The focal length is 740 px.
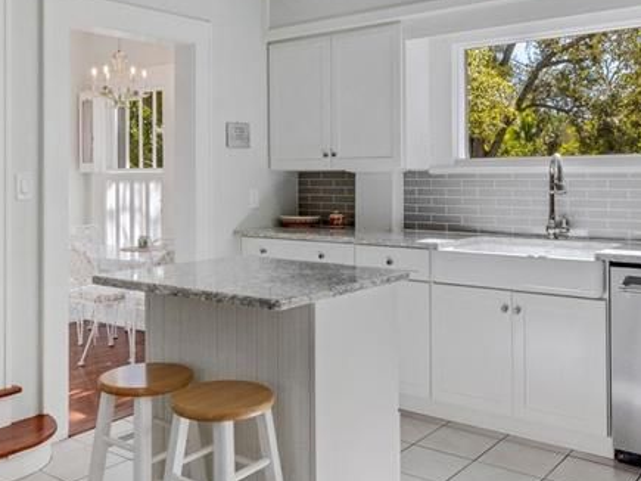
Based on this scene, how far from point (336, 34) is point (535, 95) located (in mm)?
1189

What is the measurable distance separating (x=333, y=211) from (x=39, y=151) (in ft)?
6.44

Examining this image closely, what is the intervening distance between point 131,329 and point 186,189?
144cm

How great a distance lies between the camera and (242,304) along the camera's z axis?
6.81 ft

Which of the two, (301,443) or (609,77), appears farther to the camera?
(609,77)

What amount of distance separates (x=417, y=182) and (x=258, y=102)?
43.8 inches

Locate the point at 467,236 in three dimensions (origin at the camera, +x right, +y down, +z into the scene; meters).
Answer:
(0.80, -0.03, 4.03)

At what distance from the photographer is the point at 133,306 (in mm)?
5229

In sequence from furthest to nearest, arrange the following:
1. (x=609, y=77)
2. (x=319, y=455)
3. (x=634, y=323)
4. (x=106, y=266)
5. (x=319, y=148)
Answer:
(x=106, y=266) → (x=319, y=148) → (x=609, y=77) → (x=634, y=323) → (x=319, y=455)

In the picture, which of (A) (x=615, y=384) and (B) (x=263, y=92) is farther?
(B) (x=263, y=92)

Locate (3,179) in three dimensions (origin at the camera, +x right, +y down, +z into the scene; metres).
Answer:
(-1.40, -0.28, 3.23)

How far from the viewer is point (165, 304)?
2.58 metres

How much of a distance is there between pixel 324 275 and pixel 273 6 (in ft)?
8.63

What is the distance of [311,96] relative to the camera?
14.4ft

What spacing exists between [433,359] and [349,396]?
140cm

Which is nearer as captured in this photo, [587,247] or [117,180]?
[587,247]

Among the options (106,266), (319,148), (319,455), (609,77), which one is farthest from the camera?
(106,266)

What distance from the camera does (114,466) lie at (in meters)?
3.24

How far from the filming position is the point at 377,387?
8.25ft

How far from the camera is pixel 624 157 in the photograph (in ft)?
12.0

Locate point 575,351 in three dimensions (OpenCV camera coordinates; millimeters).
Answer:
(1102, 471, 3267)

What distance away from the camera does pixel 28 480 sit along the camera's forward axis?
122 inches

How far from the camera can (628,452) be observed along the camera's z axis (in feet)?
10.5
